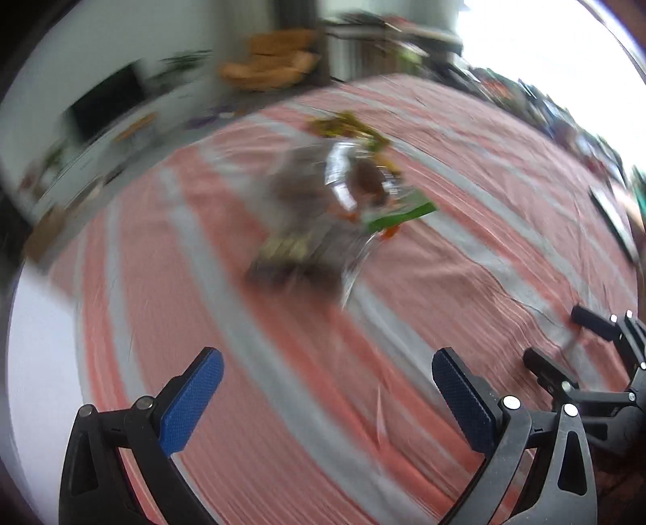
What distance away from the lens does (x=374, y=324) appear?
0.163 metres

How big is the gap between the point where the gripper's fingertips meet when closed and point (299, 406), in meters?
0.049

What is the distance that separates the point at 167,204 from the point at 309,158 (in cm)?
18.9

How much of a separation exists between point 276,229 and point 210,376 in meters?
0.149

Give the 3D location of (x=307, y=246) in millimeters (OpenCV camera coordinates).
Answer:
(-15, -21, 178)

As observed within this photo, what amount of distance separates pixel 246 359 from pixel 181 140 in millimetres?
2163

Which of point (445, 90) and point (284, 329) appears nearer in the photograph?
point (284, 329)

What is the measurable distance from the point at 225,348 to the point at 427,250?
0.570ft

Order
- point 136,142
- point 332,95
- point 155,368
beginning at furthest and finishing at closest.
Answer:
point 136,142, point 332,95, point 155,368

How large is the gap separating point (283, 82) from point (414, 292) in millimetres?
1744

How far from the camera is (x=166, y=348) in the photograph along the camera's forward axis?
6.34 inches

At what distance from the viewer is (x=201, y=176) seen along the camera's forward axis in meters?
0.281

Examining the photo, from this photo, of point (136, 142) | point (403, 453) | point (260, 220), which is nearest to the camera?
point (403, 453)

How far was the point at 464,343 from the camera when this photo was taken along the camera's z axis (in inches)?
5.85

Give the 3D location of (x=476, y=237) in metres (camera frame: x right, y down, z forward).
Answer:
(0.137, -0.035, 0.196)

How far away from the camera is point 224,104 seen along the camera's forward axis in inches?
69.86

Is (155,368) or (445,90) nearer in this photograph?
(155,368)

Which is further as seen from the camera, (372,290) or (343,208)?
(343,208)

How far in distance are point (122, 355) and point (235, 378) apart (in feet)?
0.402

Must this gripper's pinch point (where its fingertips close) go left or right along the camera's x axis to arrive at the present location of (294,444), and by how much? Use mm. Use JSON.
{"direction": "left", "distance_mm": 20}

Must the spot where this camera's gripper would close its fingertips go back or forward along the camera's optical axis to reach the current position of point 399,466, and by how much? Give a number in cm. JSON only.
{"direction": "back", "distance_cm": 1.9}

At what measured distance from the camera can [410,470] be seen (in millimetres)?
109

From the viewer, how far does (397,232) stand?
203mm

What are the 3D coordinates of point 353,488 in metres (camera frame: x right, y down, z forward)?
(0.016, 0.126, 0.107)

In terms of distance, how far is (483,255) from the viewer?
18.6cm

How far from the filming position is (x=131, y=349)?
161 mm

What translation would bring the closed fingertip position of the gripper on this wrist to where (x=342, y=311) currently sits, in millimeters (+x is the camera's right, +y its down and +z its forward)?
(11, -10, 39)
